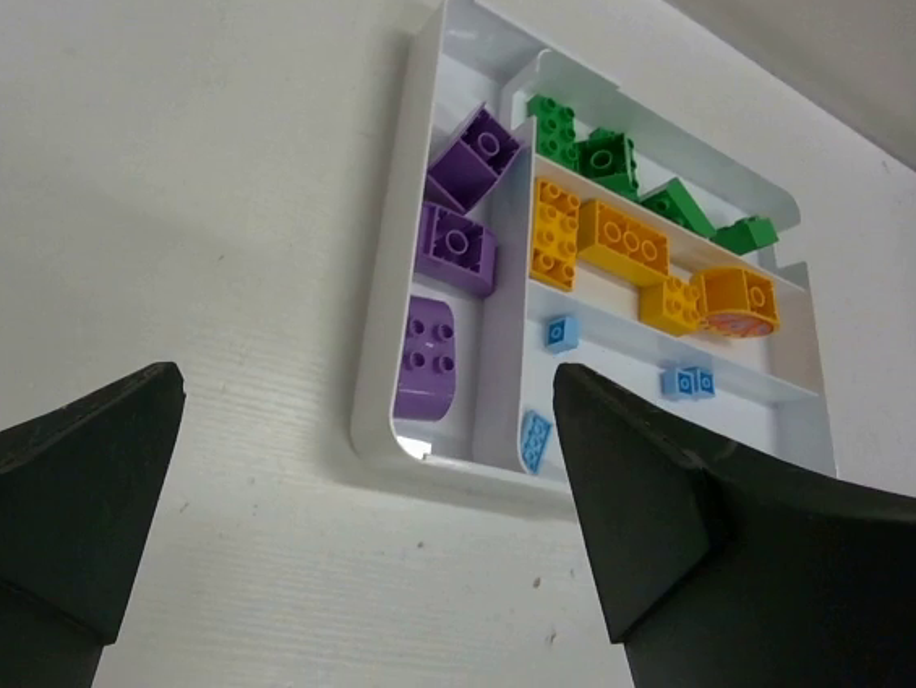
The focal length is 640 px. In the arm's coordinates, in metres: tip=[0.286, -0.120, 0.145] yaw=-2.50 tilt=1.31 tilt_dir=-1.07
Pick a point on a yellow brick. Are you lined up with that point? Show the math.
Yellow brick: pixel (618, 242)
Going straight down, the gripper lands at: (232, 459)
Error right in the picture ≈ 0.216 m
Error up in the picture ≈ 0.142 m
Picture right, in the arm's axes = (cos(yaw), sin(yaw)) = (cos(-2.50), sin(-2.50)) = (-0.801, -0.598)
Picture up, in the arm's axes = (-sin(yaw), cos(yaw)) = (0.598, -0.801)
Move = error right × picture right + error up × picture up = 0.216 × (-0.801, -0.598) + 0.142 × (0.598, -0.801) = (-0.088, -0.243) m
Goal = tip + move = (0.286, -0.120) + (-0.088, -0.243) = (0.198, -0.363) m
Distance to move = √((-0.088)² + (-0.243)²) = 0.258 m
Lined up (within 0.02 m)? 0.258 ≥ 0.02, so no
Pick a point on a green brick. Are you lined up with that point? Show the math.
Green brick: pixel (673, 202)
Going straight down, the gripper lands at: (232, 459)
Error right in the picture ≈ 0.259 m
Error up in the picture ≈ 0.177 m
Picture right, in the arm's axes = (cos(yaw), sin(yaw)) = (cos(-2.50), sin(-2.50)) = (-0.801, -0.598)
Picture up, in the arm's axes = (-sin(yaw), cos(yaw)) = (0.598, -0.801)
Move = error right × picture right + error up × picture up = 0.259 × (-0.801, -0.598) + 0.177 × (0.598, -0.801) = (-0.102, -0.297) m
Goal = tip + move = (0.286, -0.120) + (-0.102, -0.297) = (0.184, -0.417) m
Distance to move = √((-0.102)² + (-0.297)²) = 0.314 m
Lined up (within 0.02 m)? 0.314 ≥ 0.02, so no
